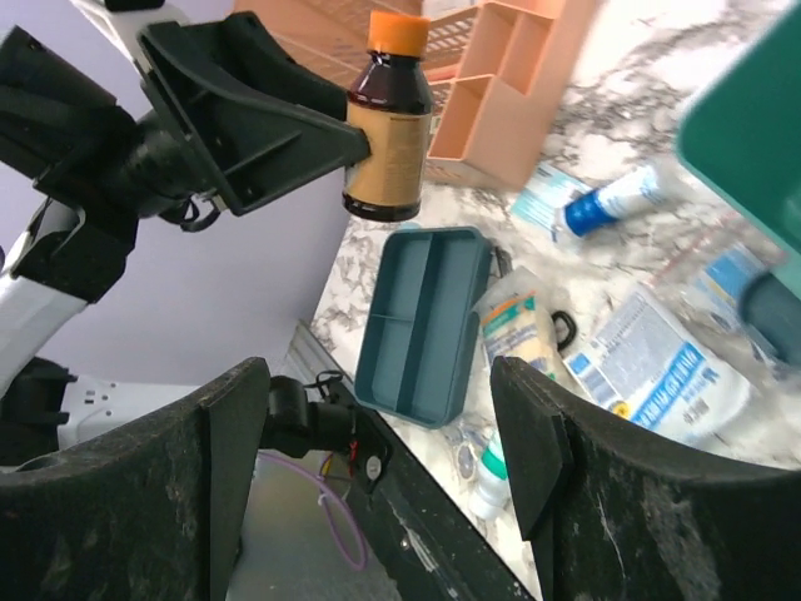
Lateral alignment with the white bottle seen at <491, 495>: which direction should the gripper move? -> Right.
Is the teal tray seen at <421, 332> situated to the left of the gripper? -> No.
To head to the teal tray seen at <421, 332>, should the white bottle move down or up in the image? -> Up.
